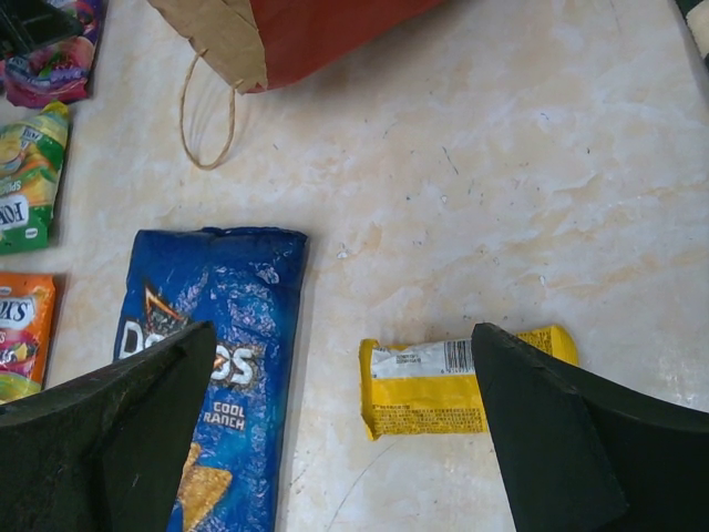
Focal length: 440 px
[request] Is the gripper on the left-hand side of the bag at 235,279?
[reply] No
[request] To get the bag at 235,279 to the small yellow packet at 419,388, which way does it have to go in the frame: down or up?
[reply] Down
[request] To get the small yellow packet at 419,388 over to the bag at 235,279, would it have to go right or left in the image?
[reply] Left
